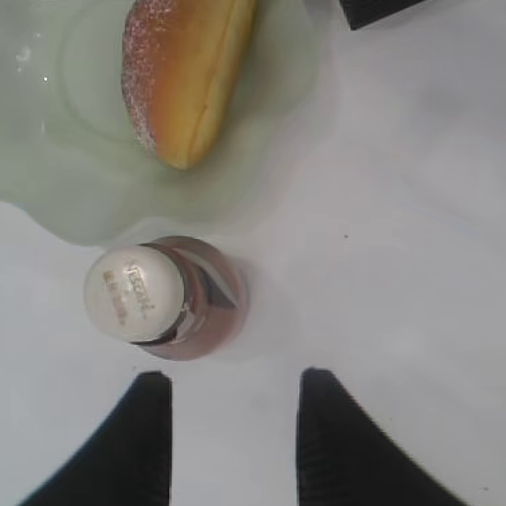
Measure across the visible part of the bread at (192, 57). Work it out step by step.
Real span ≈ 6.0 cm
Edges: (124, 37), (237, 70)
Apparent span = √((237 − 124)² + (70 − 37)²) = 118 px
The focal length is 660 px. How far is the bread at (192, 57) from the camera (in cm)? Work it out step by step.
Depth = focal length × real span ÷ apparent span = 660 × 6.0 ÷ 118 = 33.6 cm
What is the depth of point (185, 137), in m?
0.334
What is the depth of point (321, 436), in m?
0.095
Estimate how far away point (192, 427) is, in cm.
37.1
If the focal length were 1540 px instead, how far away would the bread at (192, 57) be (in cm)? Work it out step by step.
Depth = focal length × real span ÷ apparent span = 1540 × 6.0 ÷ 118 = 78.3 cm
